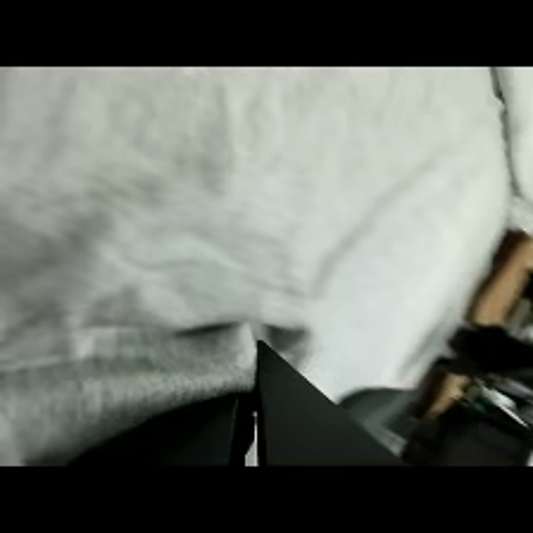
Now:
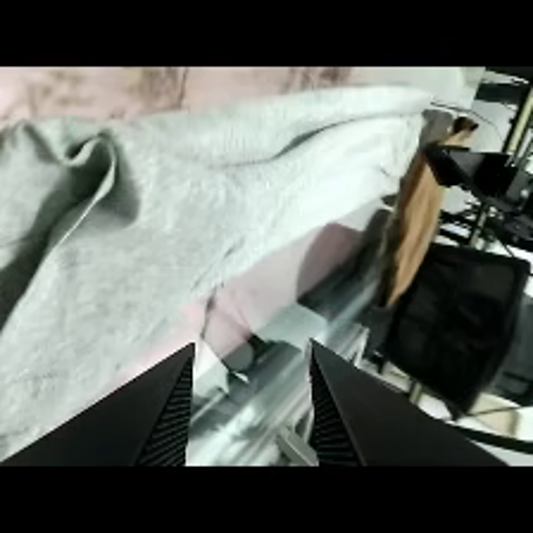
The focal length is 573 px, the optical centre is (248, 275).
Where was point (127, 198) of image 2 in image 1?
out of view
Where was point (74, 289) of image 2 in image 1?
out of view
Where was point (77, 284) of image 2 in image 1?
out of view
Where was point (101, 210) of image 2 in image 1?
out of view
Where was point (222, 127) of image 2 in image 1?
out of view
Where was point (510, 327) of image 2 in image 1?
out of view
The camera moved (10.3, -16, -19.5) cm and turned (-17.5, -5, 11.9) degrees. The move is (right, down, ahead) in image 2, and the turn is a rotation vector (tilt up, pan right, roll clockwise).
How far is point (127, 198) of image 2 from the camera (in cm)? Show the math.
In image 1: out of view, so can't triangulate
Estimated depth ≈ 30.2 cm
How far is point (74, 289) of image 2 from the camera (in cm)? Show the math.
In image 1: out of view, so can't triangulate
Estimated depth ≈ 30.0 cm
